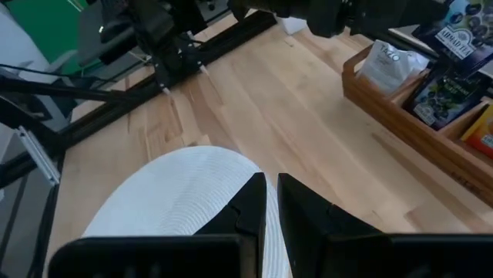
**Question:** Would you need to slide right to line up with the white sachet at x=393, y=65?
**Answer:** Yes.

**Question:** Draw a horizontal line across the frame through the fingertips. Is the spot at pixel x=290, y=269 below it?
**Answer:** Yes.

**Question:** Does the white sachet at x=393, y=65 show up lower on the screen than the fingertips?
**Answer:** No.

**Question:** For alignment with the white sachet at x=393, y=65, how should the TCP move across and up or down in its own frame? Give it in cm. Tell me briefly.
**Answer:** It's 18.1 cm to the right and 3.1 cm up.

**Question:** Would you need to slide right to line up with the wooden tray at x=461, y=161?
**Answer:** Yes.

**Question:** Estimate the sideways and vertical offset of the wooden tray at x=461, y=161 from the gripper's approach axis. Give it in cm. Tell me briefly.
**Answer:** Go 21.1 cm to the right and 5.9 cm down.

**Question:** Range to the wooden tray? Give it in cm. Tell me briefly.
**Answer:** Depth: 26.2 cm.

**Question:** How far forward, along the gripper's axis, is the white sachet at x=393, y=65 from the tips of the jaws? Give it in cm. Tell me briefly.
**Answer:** That'd be 25.5 cm.

